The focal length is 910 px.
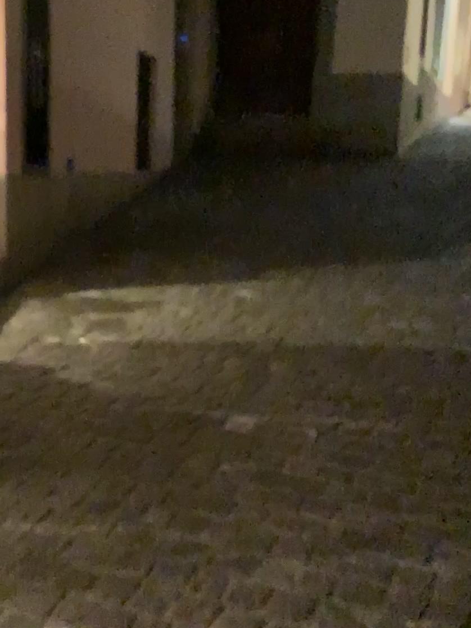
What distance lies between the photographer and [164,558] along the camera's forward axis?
7.34ft

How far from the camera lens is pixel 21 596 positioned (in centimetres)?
207

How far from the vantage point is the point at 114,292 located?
445 centimetres

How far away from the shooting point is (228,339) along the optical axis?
382 centimetres

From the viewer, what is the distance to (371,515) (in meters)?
2.46

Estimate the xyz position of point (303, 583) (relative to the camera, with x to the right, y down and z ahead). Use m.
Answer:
(0.16, 0.63, 2.16)

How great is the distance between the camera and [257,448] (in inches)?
112

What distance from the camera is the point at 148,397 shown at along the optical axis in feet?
10.5

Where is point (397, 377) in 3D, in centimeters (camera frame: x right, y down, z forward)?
(60, 24, 343)

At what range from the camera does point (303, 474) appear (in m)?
2.69

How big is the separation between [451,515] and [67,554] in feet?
3.34

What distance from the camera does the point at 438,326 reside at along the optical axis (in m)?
4.01

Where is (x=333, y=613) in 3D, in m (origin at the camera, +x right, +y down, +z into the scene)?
(0.22, 0.67, 2.05)
